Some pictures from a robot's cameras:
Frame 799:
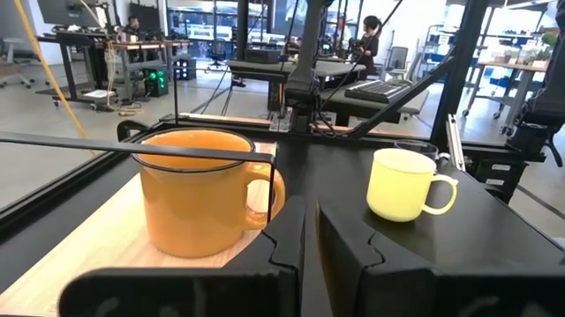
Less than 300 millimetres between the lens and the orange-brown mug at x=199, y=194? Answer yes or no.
Yes.
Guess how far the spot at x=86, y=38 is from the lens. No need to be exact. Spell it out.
Three thousand five hundred forty-four millimetres.
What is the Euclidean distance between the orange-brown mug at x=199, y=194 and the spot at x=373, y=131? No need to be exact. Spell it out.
Six hundred seventy-six millimetres.
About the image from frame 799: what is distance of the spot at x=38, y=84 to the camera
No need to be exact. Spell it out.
Four thousand five hundred fifty-seven millimetres.
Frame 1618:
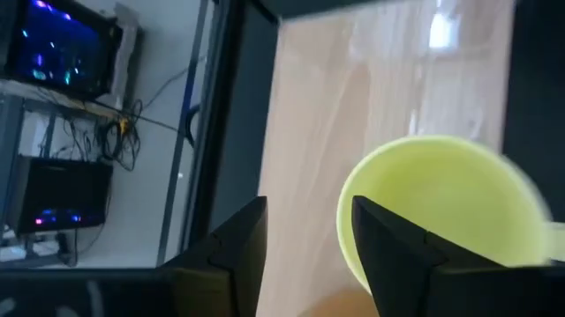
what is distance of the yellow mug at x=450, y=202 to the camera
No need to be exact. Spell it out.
Two hundred eleven millimetres.
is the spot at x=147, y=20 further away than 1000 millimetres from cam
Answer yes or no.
Yes.
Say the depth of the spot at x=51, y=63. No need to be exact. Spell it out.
One thousand five hundred eighty-five millimetres.
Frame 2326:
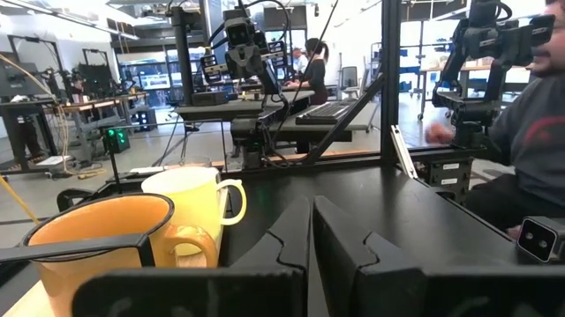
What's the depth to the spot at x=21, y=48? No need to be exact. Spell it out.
Three thousand eight hundred eighty-five millimetres.
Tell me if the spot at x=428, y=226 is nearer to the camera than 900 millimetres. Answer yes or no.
Yes.
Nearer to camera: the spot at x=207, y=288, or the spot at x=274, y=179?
The spot at x=207, y=288.
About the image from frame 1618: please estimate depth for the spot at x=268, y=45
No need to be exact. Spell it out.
Three hundred eighty-three millimetres.
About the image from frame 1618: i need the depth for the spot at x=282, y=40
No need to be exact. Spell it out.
Three hundred fifteen millimetres.
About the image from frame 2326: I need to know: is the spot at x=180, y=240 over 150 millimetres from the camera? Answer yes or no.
Yes.
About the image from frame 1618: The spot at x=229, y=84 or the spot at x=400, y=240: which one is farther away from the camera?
The spot at x=229, y=84.
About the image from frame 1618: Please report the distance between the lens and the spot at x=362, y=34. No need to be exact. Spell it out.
Two hundred sixty-six millimetres.
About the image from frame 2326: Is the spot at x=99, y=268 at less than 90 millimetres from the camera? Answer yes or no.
No.
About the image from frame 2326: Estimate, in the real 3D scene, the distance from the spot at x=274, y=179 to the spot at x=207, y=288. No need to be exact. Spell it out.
Six hundred eighty millimetres.
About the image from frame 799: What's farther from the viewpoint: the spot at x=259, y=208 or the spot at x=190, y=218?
The spot at x=259, y=208.
